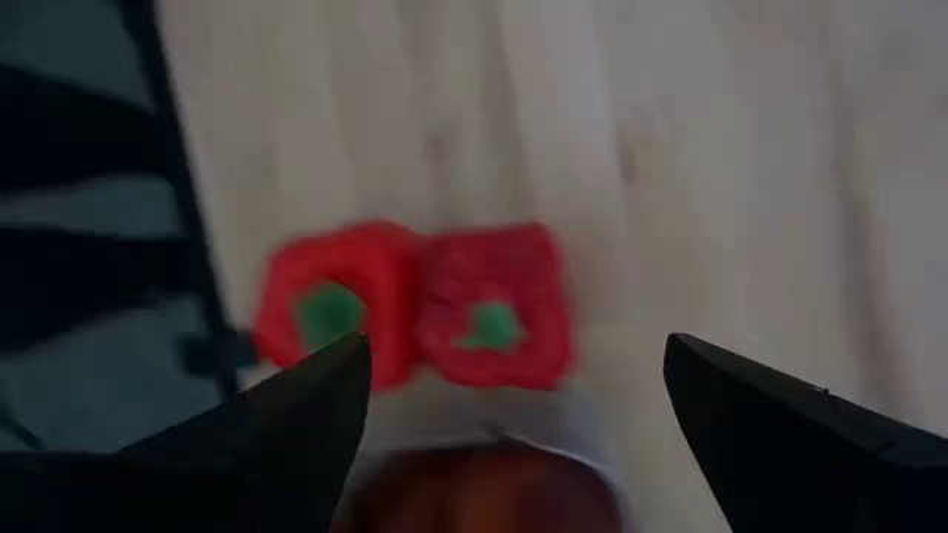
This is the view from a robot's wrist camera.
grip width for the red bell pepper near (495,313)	0.056 metres.
